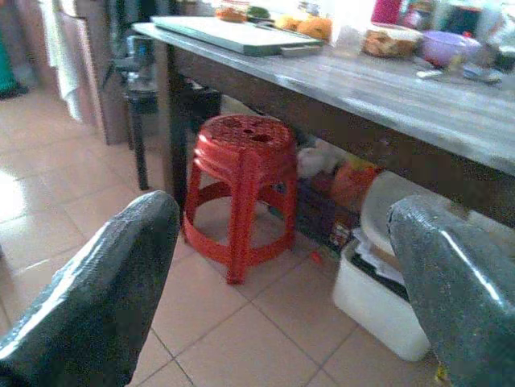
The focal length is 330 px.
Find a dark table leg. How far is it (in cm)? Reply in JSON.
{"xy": [172, 86], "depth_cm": 93.3}
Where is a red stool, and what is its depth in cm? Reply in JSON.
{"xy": [245, 151], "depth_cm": 87.0}
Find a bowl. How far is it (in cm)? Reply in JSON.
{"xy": [442, 46], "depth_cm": 78.9}
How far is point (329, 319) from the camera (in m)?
0.977
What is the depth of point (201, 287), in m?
1.021
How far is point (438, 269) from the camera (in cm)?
7.3
